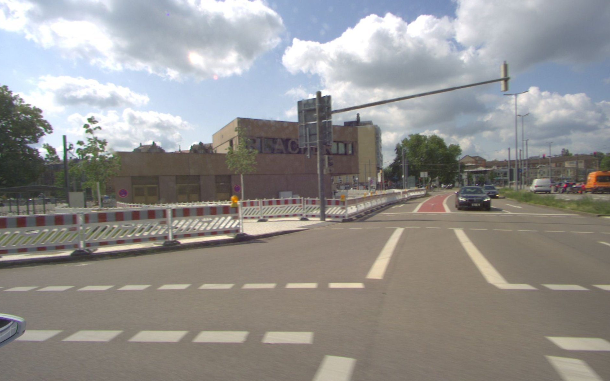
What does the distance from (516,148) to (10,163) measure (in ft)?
243

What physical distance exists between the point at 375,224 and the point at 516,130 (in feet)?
117

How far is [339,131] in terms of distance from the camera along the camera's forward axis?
32.1m

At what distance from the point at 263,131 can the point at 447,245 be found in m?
22.5

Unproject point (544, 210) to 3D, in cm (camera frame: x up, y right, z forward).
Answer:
(-114, 1451, 1912)

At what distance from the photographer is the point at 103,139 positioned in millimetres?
16520

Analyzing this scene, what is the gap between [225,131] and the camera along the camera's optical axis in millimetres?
30504

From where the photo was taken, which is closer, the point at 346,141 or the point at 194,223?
the point at 194,223

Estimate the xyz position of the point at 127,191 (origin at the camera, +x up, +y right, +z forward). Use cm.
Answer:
(-10, -1278, 2290)

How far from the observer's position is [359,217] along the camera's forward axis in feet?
55.7

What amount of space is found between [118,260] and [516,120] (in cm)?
4472

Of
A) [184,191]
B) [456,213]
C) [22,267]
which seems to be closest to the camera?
[22,267]

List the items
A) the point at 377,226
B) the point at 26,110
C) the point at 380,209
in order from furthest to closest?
the point at 26,110, the point at 380,209, the point at 377,226

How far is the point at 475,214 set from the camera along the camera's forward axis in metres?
16.4

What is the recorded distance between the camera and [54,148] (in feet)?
191

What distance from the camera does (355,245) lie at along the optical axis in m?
8.17

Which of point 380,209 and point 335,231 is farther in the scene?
point 380,209

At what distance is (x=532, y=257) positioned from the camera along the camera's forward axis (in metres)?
6.37

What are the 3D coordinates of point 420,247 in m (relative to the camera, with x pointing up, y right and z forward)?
(-1.32, 2.80, 7.65)

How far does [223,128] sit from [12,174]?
4467 centimetres

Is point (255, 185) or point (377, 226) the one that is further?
point (255, 185)

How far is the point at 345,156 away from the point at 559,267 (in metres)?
27.2

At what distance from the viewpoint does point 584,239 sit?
842 cm
